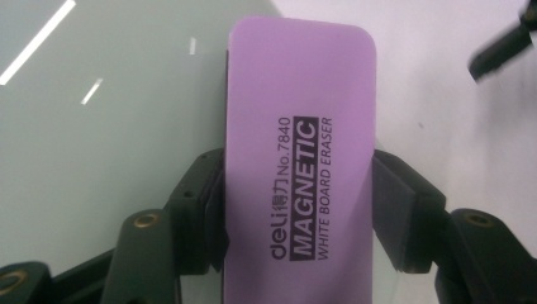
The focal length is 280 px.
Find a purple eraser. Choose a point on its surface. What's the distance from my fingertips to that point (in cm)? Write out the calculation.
Where the fingertips would meet: at (292, 170), depth ≈ 11.4 cm
Purple eraser: at (300, 139), depth ≈ 8.1 cm
Ahead = object depth - fingertip depth = 8.1 - 11.4 = -3.3 cm
Right of the fingertips ≈ 0.0 cm
Down from the fingertips ≈ -1.1 cm
Distance = √(ahead² + right² + down²) = √((-3.3)² + 0.0² + (-1.1)²) = 3.5 cm
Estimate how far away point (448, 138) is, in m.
0.25
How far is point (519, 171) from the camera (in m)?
0.22
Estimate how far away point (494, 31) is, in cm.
29.2
